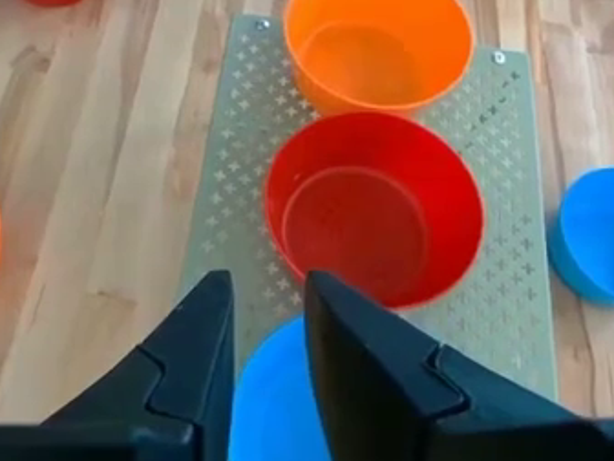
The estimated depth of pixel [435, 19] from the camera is 40.5 centimeters.
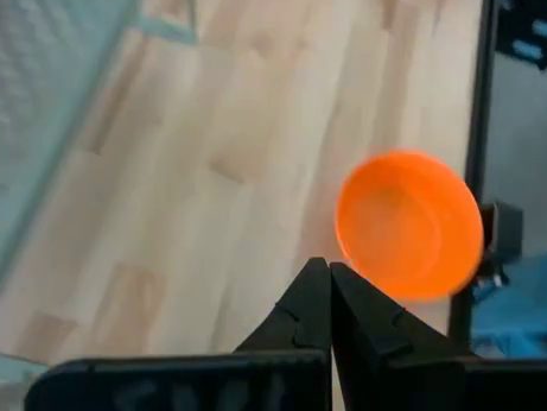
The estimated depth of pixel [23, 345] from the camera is 28.0 centimeters.
